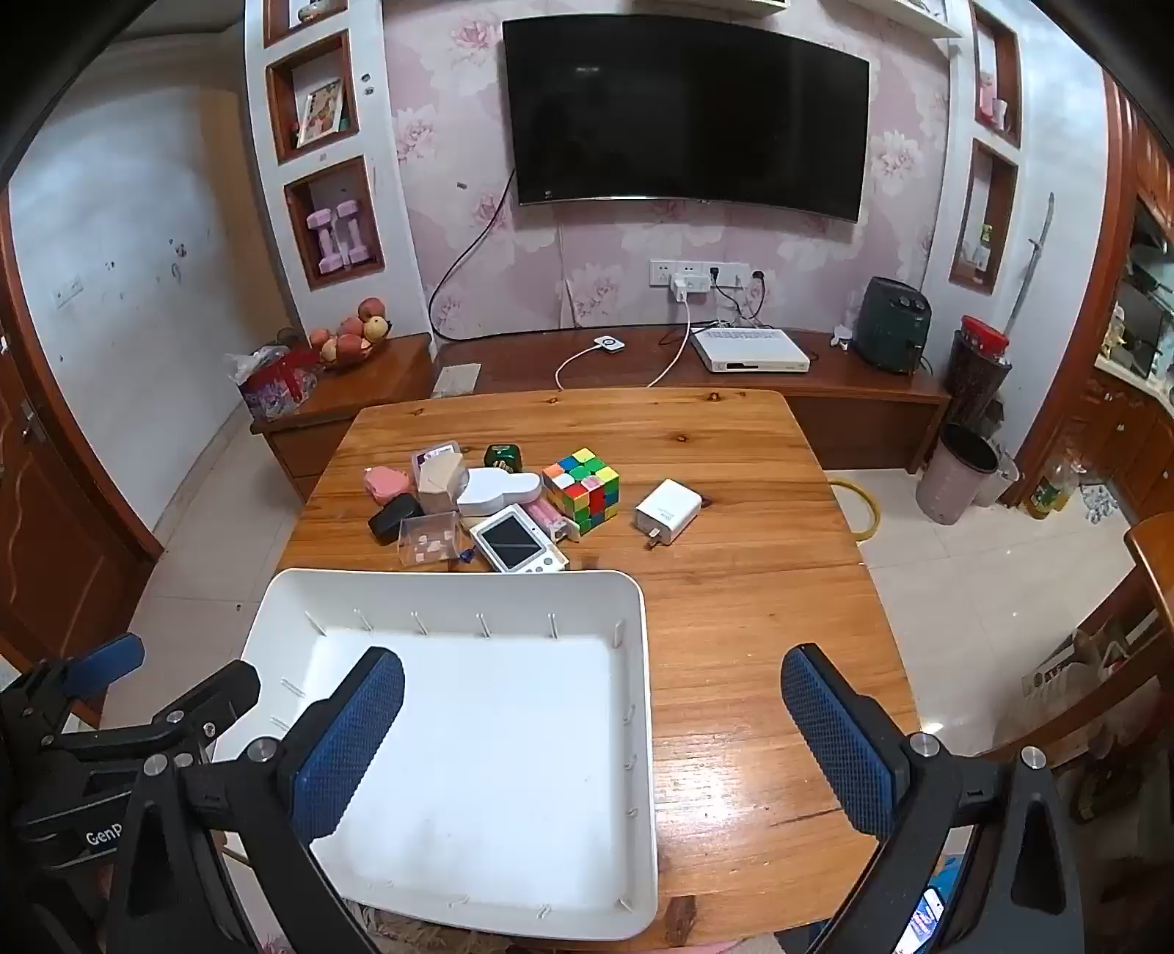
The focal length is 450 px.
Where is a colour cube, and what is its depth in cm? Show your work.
Location: (585, 488)
Edges: (567, 457), (604, 520)
Apparent span = √((604 − 567)² + (520 − 457)²) = 73 px
True span ≈ 7.1 cm
Depth = focal length × true span ÷ apparent span = 450 × 7.1 ÷ 73 = 43.8 cm
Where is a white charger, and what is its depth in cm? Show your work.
Location: (666, 511)
Edges: (645, 533), (689, 489)
Apparent span = √((689 − 645)² + (533 − 489)²) = 62 px
True span ≈ 6.4 cm
Depth = focal length × true span ÷ apparent span = 450 × 6.4 ÷ 62 = 46.5 cm
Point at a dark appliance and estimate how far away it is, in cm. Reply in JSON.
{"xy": [890, 332], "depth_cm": 113.4}
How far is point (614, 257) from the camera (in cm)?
123.8
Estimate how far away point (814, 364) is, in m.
1.243
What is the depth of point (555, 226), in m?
1.152
